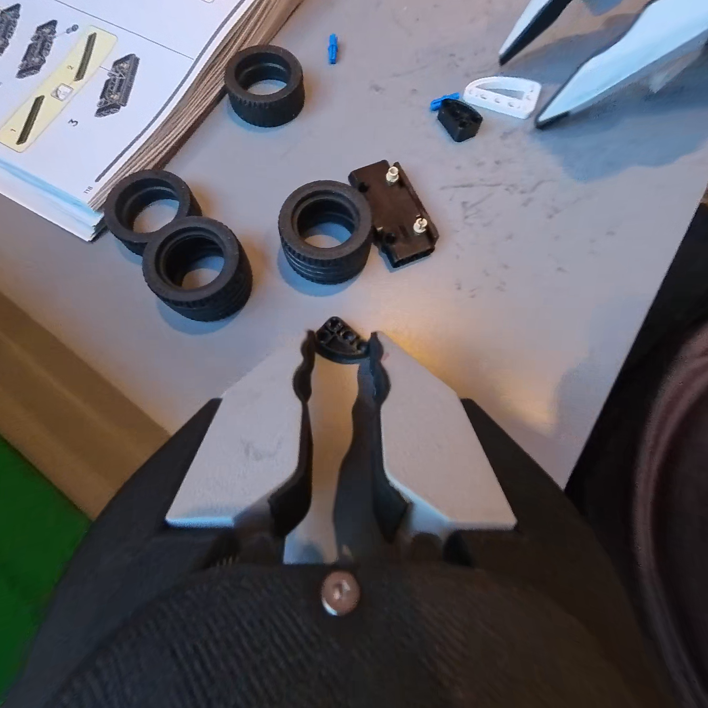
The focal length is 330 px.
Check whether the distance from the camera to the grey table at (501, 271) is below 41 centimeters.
Yes
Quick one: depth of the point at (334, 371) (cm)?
15.1
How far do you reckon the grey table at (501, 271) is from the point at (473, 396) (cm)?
6.7
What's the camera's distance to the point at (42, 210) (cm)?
16.7
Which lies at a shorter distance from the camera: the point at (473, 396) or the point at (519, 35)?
point at (473, 396)
